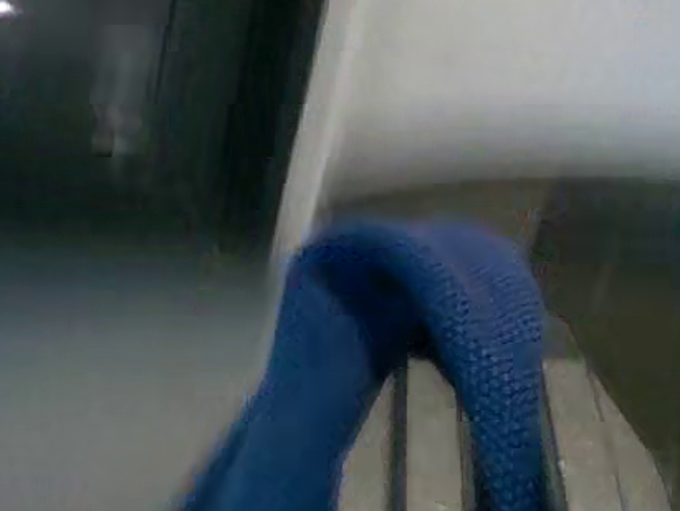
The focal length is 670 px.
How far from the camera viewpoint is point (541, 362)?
0.259 feet

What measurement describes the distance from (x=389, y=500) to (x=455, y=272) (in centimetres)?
3.0

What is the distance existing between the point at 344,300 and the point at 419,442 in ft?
0.109

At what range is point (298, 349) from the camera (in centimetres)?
10.5

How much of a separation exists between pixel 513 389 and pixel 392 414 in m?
0.014

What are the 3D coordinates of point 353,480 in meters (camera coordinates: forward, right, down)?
(0.070, 0.002, 0.023)

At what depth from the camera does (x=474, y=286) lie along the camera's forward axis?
3.26 inches

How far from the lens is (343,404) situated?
0.096 meters

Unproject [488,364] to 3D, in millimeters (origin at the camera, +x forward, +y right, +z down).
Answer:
(74, 17, 12)

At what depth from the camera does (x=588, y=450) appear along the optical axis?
69mm

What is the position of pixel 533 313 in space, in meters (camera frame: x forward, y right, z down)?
(0.084, 0.025, 0.007)

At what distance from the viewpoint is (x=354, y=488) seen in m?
0.069

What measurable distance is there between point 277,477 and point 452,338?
0.119 ft

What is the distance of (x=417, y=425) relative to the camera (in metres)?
0.072

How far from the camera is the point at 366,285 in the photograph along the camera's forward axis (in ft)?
0.313

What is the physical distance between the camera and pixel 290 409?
0.101m
